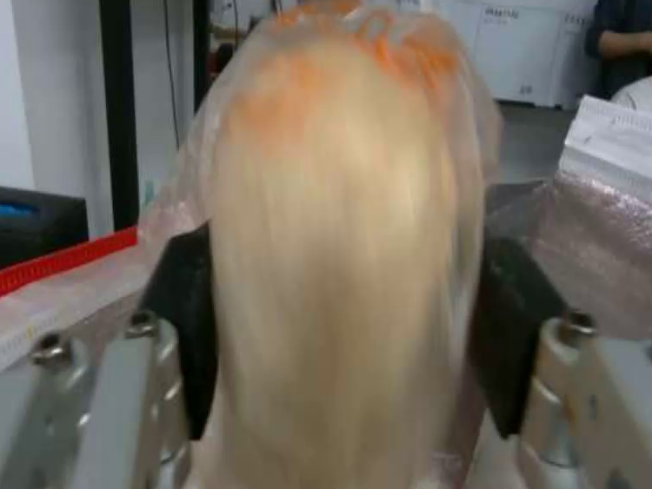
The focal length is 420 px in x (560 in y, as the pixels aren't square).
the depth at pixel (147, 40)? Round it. Pixel (147, 40) appears at a camera distance of 96cm.
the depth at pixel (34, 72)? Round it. Pixel (34, 72) appears at a camera distance of 67cm.
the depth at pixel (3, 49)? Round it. Pixel (3, 49) appears at a camera distance of 63cm.
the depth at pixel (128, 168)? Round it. Pixel (128, 168) appears at a camera distance of 81cm.
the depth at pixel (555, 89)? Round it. Pixel (555, 89) appears at a camera distance of 263cm.
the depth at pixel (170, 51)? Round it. Pixel (170, 51) appears at a camera distance of 109cm.
